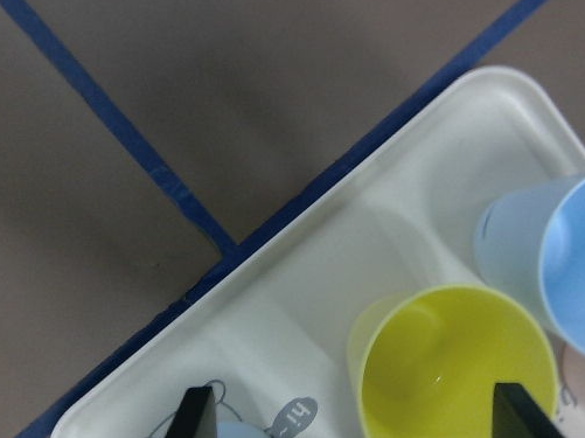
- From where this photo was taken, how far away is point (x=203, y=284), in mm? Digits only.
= 271
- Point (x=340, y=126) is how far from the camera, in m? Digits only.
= 0.273
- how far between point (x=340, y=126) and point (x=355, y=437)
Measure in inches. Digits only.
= 6.3
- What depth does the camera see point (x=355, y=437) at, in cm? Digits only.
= 27.8
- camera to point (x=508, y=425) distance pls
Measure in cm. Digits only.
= 13.6
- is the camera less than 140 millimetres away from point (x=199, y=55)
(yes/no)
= no
